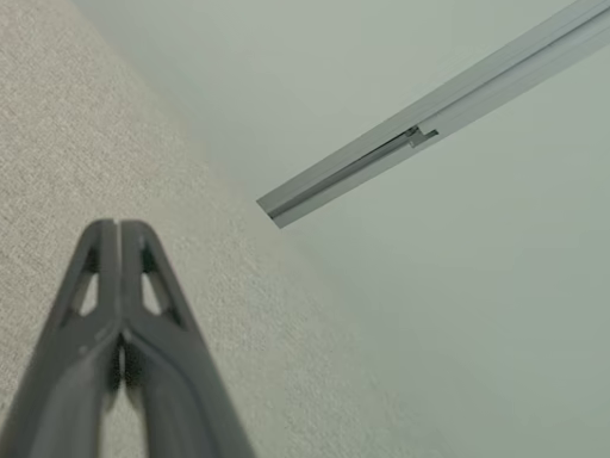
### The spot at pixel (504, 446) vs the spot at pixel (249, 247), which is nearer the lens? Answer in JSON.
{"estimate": "spot at pixel (249, 247)"}

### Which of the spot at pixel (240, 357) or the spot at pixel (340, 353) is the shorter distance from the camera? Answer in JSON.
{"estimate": "spot at pixel (240, 357)"}

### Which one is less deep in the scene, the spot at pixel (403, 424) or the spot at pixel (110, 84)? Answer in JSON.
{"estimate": "spot at pixel (110, 84)"}

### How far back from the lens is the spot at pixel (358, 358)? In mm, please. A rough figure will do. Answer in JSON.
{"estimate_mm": 484}

